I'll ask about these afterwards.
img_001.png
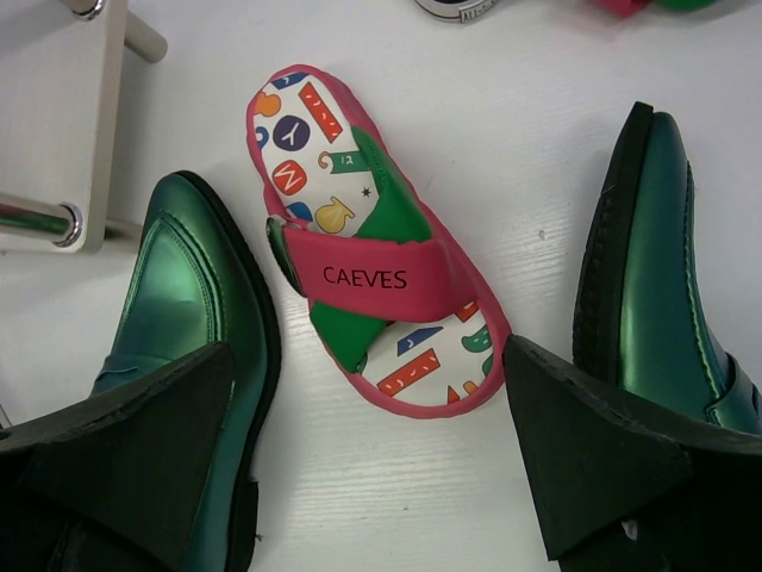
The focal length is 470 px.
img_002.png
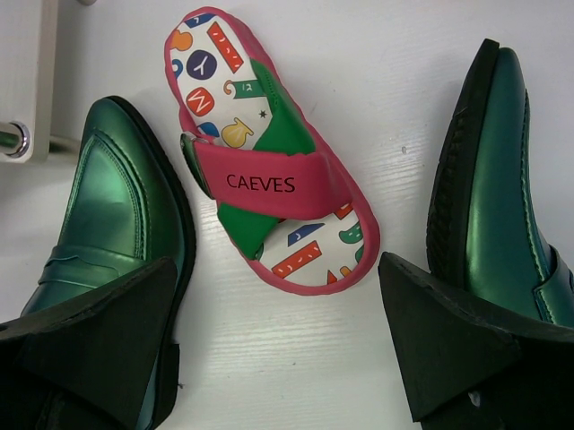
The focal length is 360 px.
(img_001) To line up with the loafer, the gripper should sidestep left.
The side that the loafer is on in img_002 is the left.
